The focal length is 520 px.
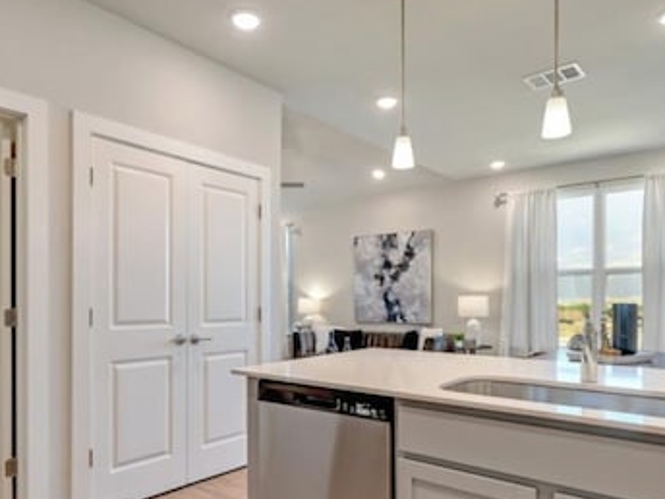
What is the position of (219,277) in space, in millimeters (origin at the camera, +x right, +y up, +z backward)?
(-736, -193, -3351)

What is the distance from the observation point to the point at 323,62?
350cm

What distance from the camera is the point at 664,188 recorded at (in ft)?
17.8

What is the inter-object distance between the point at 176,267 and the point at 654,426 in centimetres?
253

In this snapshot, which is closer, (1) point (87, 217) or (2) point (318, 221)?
(1) point (87, 217)

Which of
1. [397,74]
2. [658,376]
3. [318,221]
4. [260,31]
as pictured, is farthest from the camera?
[318,221]

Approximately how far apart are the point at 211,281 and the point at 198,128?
947 mm

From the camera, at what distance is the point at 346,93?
4024mm

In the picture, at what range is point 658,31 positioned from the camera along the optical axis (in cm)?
316

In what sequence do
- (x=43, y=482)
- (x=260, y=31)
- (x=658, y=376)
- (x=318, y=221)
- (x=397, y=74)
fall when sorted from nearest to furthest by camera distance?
(x=658, y=376) → (x=43, y=482) → (x=260, y=31) → (x=397, y=74) → (x=318, y=221)

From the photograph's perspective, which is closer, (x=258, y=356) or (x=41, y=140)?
(x=41, y=140)

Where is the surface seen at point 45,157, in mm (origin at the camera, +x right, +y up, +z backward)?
(-1386, 432, -2526)

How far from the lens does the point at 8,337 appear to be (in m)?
2.43

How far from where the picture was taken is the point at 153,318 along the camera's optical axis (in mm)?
2939

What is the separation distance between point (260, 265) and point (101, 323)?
1203 mm

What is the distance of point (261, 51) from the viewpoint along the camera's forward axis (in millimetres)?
3316

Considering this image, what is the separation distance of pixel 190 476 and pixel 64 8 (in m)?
2.63

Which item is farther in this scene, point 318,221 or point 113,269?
point 318,221

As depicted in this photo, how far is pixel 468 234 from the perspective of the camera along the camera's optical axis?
681 centimetres

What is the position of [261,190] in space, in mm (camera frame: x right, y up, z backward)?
(-498, 395, -3679)

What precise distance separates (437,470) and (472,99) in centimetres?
330

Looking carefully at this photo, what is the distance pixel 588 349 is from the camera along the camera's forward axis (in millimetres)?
1816

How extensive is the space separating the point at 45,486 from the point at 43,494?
0.11 ft
